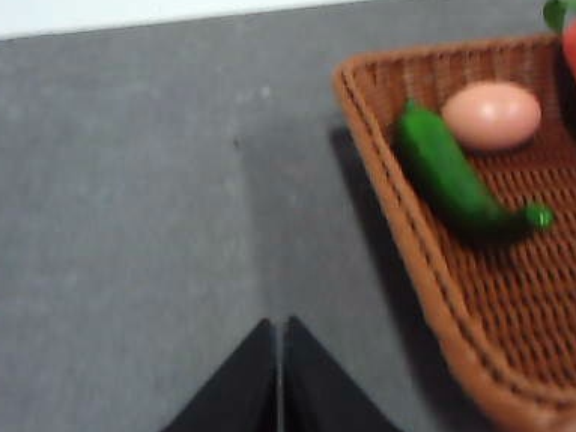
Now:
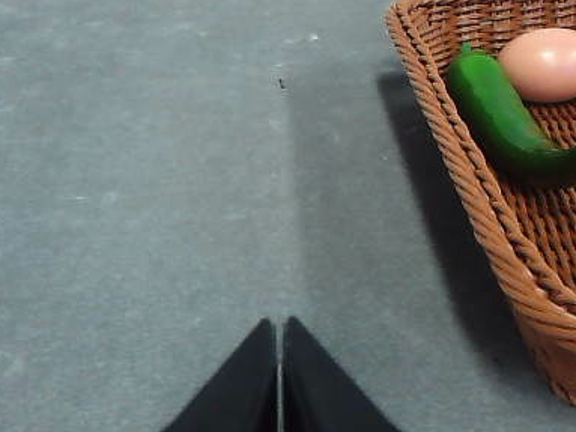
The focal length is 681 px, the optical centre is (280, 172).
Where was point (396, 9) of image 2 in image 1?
[340, 74]
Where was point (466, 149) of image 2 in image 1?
[412, 223]
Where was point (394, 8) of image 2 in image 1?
[339, 73]
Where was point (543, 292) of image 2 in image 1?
[488, 377]
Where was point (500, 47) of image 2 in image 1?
[442, 102]
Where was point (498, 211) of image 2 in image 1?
[444, 289]
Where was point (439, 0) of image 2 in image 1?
[382, 61]
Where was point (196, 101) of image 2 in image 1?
[153, 168]
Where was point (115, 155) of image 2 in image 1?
[74, 232]
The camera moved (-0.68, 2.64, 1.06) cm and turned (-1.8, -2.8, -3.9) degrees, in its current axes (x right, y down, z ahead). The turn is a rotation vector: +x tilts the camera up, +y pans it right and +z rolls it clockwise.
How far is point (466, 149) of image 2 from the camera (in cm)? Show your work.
Match in image 1: (412, 223)
Lens distortion: small
With the camera's turn undone = (412, 223) rotated by (1.8, 2.8, 3.9) degrees = (443, 212)
Parallax in y = 212 - 149 = 63 px
Pixels from centre = 212 - 172 = 40 px
Depth = (focal length * move down - pixels from centre * move ahead) / parallax = (681 * 2.64 - 40 * 1.06) / 63 = (1797.84 - 42.4) / 63 = 1755.44 / 63 = 27.9 cm
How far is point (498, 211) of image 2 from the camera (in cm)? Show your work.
Match in image 1: (444, 289)
Lens distortion: small
With the camera's turn undone = (444, 289) rotated by (1.8, 2.8, 3.9) degrees = (471, 281)
Parallax in y = 281 - 211 = 70 px
Pixels from centre = 281 - 172 = 109 px
Depth = (focal length * move down - pixels from centre * move ahead) / parallax = (681 * 2.64 - 109 * 1.06) / 70 = (1797.84 - 115.54) / 70 = 1682.3 / 70 = 24.0 cm
